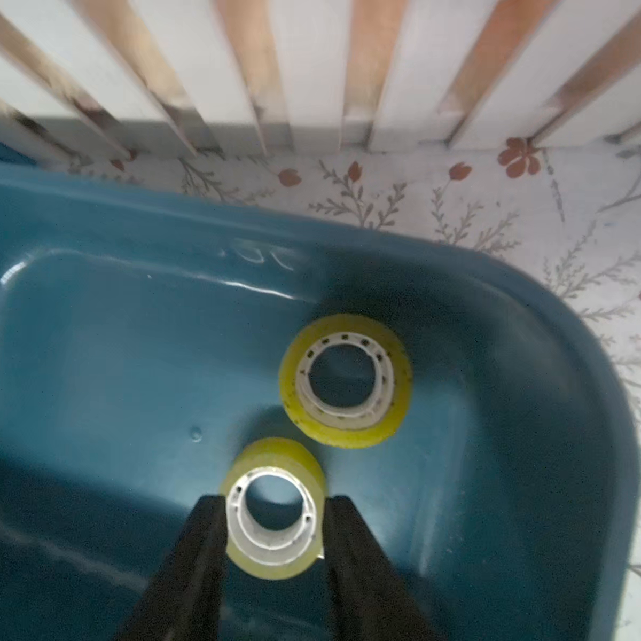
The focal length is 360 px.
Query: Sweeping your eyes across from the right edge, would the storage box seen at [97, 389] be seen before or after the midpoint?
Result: after
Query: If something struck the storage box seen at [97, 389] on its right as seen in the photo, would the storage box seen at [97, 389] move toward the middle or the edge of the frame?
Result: the edge
